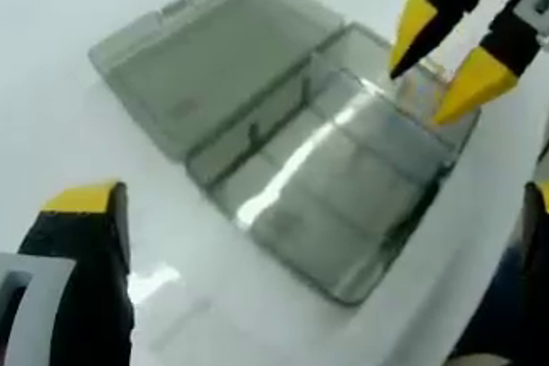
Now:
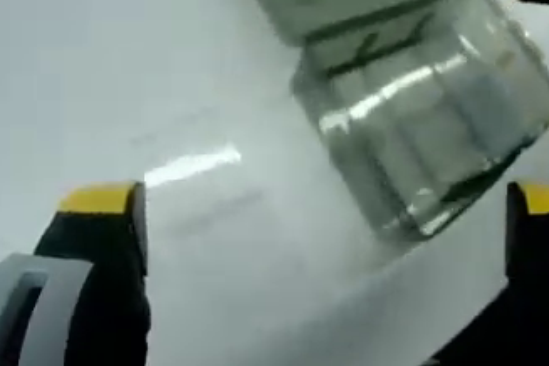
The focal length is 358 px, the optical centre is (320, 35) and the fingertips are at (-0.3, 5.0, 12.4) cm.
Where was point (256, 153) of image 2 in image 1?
[191, 265]
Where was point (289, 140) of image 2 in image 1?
[216, 243]
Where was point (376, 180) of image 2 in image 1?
[309, 254]
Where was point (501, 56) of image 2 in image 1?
[399, 85]
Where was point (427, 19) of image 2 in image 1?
[307, 82]
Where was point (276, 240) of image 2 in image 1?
[235, 341]
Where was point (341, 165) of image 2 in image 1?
[272, 251]
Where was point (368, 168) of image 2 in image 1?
[297, 246]
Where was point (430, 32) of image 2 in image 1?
[318, 89]
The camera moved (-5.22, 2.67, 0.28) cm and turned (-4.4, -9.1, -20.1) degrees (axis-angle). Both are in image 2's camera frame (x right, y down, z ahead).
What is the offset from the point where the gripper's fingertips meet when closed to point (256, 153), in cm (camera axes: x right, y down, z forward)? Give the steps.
In image 1: (191, 265)
Lens distortion: too large to triangulate
Depth by eye ≈ 18.6 cm
Right of the camera ≈ -3.5 cm
Down from the camera ≈ 6.5 cm
From the fingertips = (right, down, depth) − fingertips = (-3.5, 6.5, 18.6) − (-0.3, 5.0, 12.4) = (-3.2, 1.5, 6.2) cm
Would the fingertips close on that exact spot? no
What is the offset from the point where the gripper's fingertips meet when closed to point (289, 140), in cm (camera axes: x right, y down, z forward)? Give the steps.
In image 1: (216, 243)
Lens distortion: too large to triangulate
Depth by eye ≈ 19.6 cm
Right of the camera ≈ -1.8 cm
Down from the camera ≈ 5.9 cm
From the fingertips = (right, down, depth) − fingertips = (-1.8, 5.9, 19.6) − (-0.3, 5.0, 12.4) = (-1.5, 0.9, 7.2) cm
Would the fingertips close on that exact spot? no
